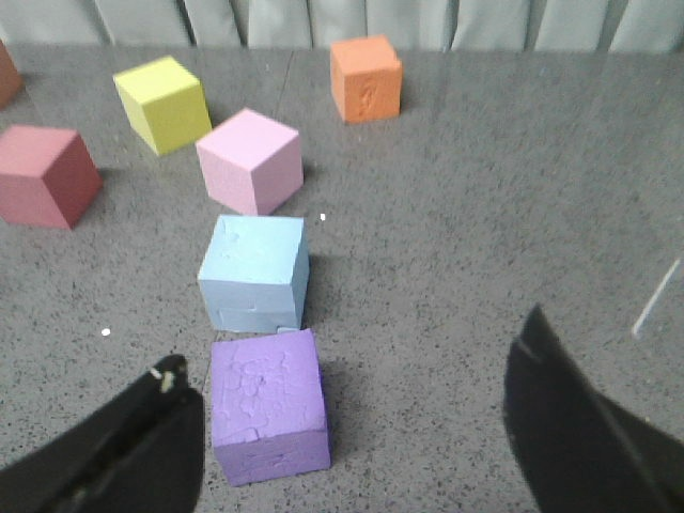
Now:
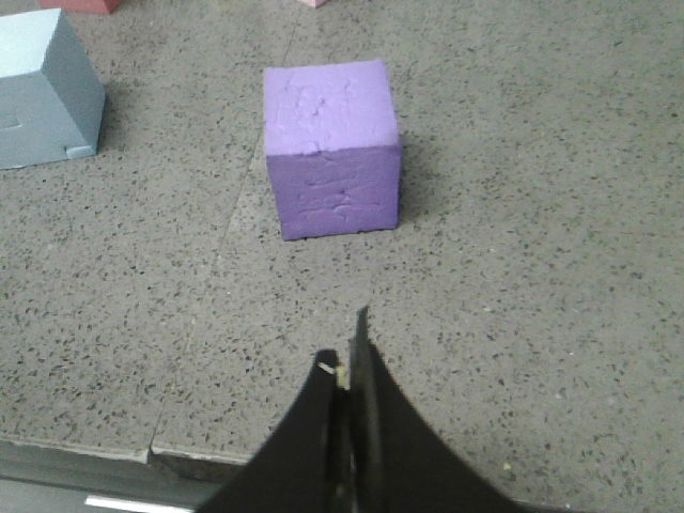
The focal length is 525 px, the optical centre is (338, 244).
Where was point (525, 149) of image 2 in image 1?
[437, 376]
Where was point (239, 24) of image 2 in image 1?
[190, 238]
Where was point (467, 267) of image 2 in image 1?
[391, 510]
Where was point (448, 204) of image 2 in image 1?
[374, 439]
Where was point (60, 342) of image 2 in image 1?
out of view
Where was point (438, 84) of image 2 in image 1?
[364, 306]
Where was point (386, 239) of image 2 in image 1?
[321, 481]
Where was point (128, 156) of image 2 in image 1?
[88, 394]
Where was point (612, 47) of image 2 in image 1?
[507, 265]
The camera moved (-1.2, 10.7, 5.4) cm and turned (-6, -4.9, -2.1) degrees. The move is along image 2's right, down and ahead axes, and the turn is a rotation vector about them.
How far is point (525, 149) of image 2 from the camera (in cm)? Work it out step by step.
In image 1: (437, 376)
Lens distortion: small
With the camera's turn undone = (437, 376) rotated by (6, 4.9, 2.1) degrees = (478, 325)
Shift in y = 325 - 149 = 176 px
Pixels from centre = 325 - 244 = 81 px
Depth = (focal length × move down - pixels from centre × move ahead) / shift = (525 × 10.7 - 81 × 5.4) / 176 = (5617.5 - 437.4) / 176 = 5180.1 / 176 = 29.4 cm
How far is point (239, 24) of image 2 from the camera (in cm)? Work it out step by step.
In image 1: (190, 238)
Lens distortion: small
With the camera's turn undone = (190, 238) rotated by (6, 4.9, 2.1) degrees = (238, 179)
Shift in y = 179 - 24 = 155 px
Pixels from centre = 179 - 244 = -65 px
Depth = (focal length × move down - pixels from centre × move ahead) / shift = (525 × 10.7 - (-65) × 5.4) / 155 = (5617.5 - (-351)) / 155 = 5968.5 / 155 = 38.5 cm
